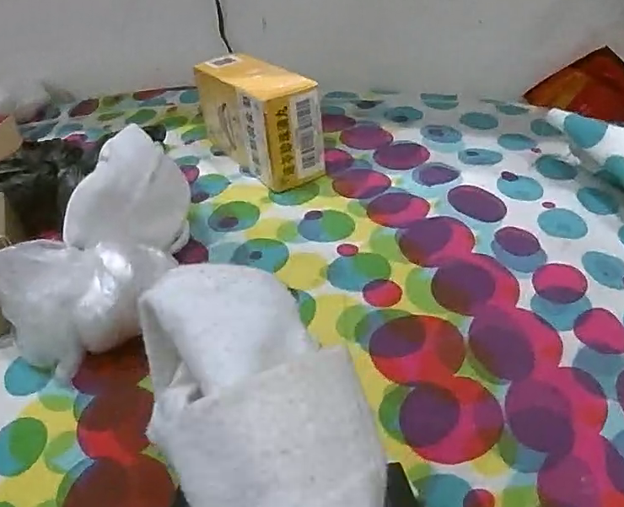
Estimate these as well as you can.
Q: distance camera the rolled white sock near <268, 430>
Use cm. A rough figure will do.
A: roughly 9 cm
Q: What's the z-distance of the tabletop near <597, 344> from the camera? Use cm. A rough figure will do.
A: roughly 16 cm
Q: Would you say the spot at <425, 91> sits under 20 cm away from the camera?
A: no
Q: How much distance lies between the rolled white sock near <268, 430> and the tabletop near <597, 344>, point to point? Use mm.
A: roughly 133 mm
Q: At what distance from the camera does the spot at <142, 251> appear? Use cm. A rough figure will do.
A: roughly 18 cm
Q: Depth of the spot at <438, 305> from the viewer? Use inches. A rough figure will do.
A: roughly 7 in
